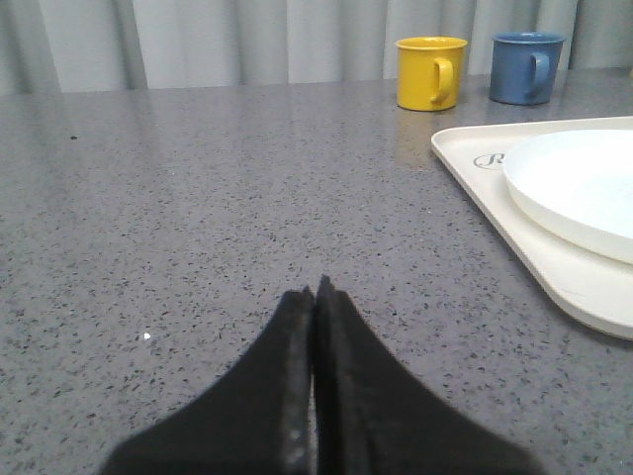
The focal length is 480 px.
Of pixel x=189, y=441 and pixel x=488, y=396, which is a longer way from the camera?
Answer: Pixel x=488, y=396
distance from pixel x=503, y=72 to pixel x=318, y=270?
Answer: 0.402 metres
In this picture, how far from the camera is pixel x=610, y=280?
Answer: 0.243 metres
How far away from the viewer does pixel x=503, y=72 sit?
Answer: 0.548 metres
